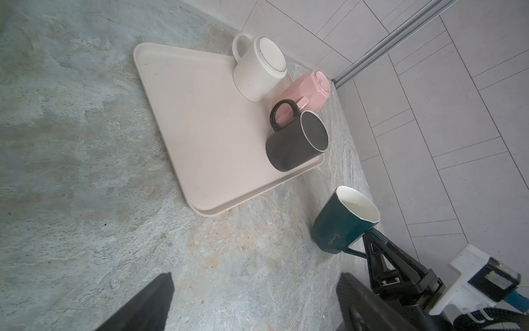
Looking at the gripper, is the tray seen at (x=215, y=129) off to its left or its right? left
What is the projected distance from the fingertips to the black mug seen at (x=298, y=141) along the approach direction? around 24.8 centimeters
To get the tool pointing straight at the white mug seen at (x=259, y=71), which way do I go and by how much? 0.6 centimeters right / 9.1 centimeters up
Relative to where the hand is now, is the pink mug seen at (x=309, y=91) left or right? right
Is the black mug seen at (x=298, y=141) leftwards compared to the claw? no
